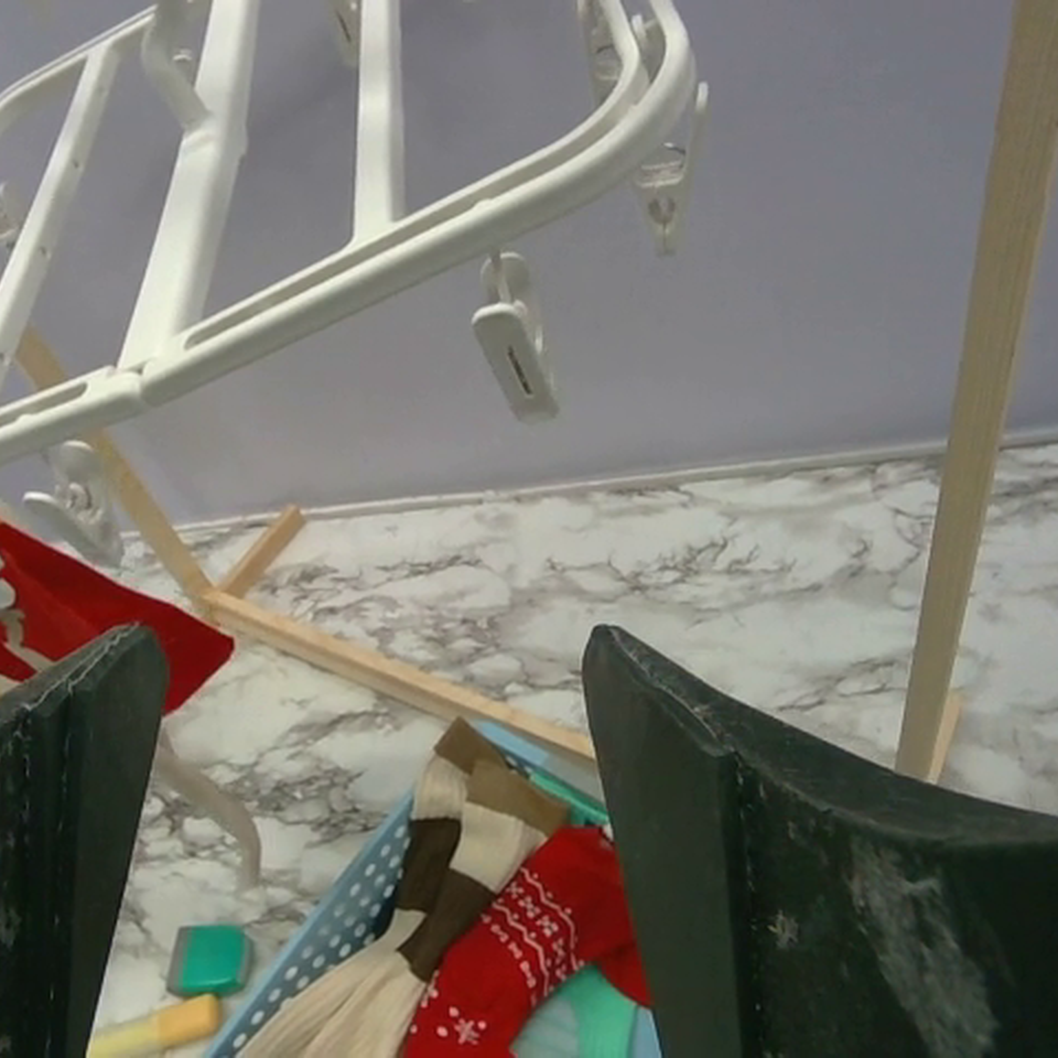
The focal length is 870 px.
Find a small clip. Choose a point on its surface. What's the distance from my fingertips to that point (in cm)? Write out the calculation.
Where the fingertips would meet: pixel (367, 649), depth ~ 14.9 cm
Small clip: pixel (510, 320), depth ~ 24.3 cm
Ahead = object depth - fingertip depth = 24.3 - 14.9 = 9.4 cm
Right of the fingertips ~ 3.6 cm
Down from the fingertips ~ -8.0 cm
Distance = sqrt(ahead**2 + right**2 + down**2) = sqrt(9.4**2 + 3.6**2 + (-8.0)**2) = 12.9 cm
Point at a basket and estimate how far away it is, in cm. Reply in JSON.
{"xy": [347, 920], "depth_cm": 53.2}
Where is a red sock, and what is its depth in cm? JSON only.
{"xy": [558, 915], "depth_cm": 49.3}
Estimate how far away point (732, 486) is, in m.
0.750
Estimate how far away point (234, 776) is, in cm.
70.9
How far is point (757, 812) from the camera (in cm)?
7.6
